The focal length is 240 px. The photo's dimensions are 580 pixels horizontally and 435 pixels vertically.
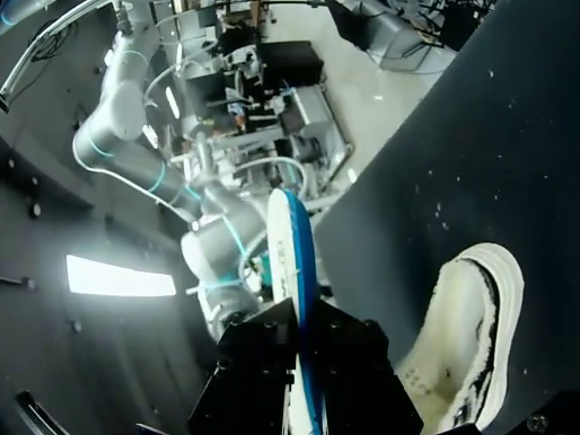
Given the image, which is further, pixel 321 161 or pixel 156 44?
pixel 321 161

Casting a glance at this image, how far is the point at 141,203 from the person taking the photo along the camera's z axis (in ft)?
12.279

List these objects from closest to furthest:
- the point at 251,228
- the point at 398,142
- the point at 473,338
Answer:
the point at 473,338, the point at 398,142, the point at 251,228

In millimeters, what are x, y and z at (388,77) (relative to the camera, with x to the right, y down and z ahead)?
(549, -798, 1098)

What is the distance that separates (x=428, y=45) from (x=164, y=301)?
5015 millimetres

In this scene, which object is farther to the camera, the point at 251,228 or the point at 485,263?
the point at 251,228

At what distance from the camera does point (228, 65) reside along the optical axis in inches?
152.73

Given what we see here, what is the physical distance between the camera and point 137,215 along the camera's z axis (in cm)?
353.7

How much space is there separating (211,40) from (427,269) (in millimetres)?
5151

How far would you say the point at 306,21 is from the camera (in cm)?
177.1

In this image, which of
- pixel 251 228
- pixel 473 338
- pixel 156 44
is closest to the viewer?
pixel 473 338

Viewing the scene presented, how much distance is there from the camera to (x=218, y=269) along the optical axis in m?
0.396

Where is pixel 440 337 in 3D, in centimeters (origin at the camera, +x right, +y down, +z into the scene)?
(14.3, 11.7, 17.4)

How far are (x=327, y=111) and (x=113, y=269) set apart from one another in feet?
8.319

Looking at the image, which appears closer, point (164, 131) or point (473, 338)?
point (473, 338)

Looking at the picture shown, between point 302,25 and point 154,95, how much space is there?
3.971 meters

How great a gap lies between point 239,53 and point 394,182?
4269 millimetres

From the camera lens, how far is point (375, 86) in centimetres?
125.1

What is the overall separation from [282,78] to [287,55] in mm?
225

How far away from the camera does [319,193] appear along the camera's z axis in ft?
9.129

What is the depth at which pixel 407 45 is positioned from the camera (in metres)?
0.645

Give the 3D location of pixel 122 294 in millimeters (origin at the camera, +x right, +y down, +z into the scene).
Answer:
(-1751, 797, 1937)

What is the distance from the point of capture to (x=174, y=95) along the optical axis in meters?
4.783
